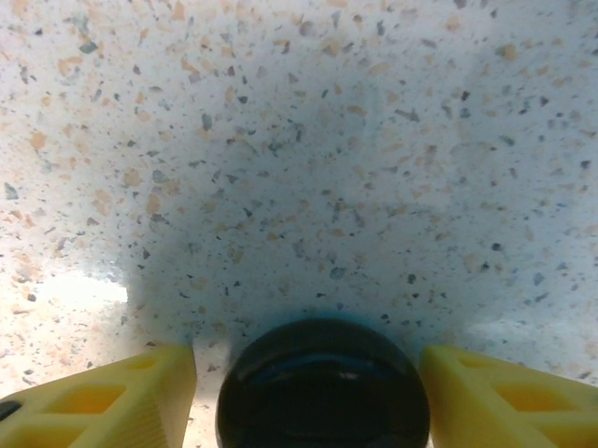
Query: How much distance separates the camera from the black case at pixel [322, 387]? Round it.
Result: 0.08 metres.
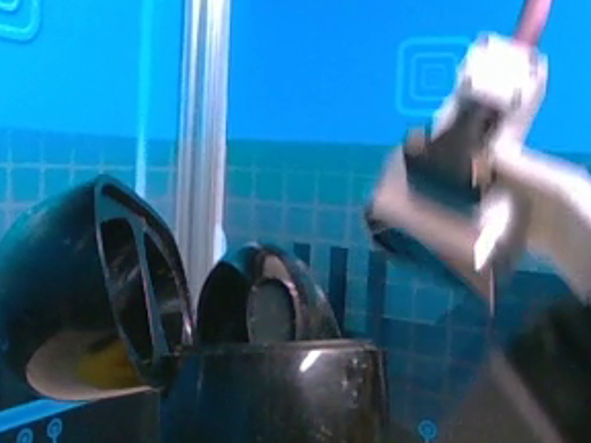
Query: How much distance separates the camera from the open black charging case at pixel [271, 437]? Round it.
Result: 0.06 metres.
